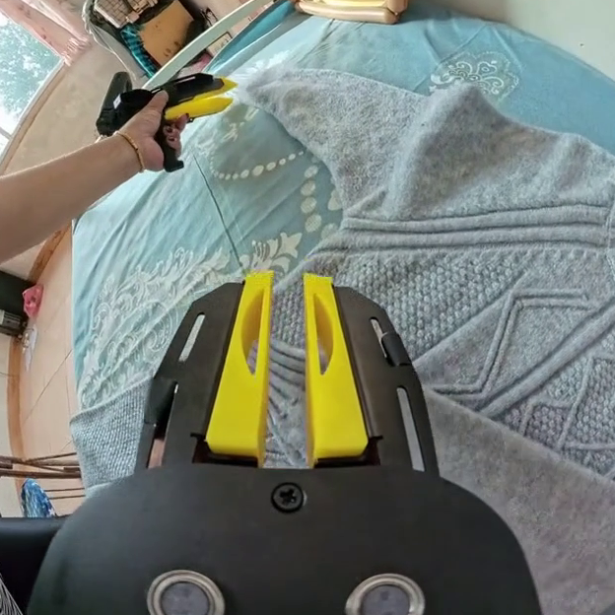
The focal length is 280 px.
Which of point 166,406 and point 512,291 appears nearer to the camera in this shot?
point 166,406

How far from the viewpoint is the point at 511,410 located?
0.498 ft

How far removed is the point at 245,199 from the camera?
316 mm

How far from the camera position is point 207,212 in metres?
0.340

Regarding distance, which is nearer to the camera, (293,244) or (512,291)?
(512,291)

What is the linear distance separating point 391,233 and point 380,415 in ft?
0.592

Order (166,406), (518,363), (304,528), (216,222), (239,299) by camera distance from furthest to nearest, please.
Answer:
(216,222)
(518,363)
(239,299)
(166,406)
(304,528)

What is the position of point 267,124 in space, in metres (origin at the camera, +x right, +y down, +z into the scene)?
(-0.053, -0.257, 0.336)

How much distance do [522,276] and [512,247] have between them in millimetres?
23

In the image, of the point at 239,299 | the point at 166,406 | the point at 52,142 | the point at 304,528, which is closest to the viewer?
the point at 304,528

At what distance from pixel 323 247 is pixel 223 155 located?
0.248 meters

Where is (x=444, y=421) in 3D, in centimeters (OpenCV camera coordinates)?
(8.3, 7.0, 15.2)

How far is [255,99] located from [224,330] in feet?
1.415

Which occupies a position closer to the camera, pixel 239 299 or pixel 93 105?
pixel 239 299

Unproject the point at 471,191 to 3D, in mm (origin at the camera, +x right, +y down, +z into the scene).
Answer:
(138, -92, 196)

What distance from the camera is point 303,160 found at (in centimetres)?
29.6

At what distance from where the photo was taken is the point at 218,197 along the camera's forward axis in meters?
0.338

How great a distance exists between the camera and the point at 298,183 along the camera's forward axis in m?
0.290

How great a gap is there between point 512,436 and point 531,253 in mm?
129

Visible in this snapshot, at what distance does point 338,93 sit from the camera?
298 mm

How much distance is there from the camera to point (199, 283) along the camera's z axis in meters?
0.310

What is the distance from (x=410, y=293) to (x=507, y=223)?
0.096m

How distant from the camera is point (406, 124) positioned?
0.250m
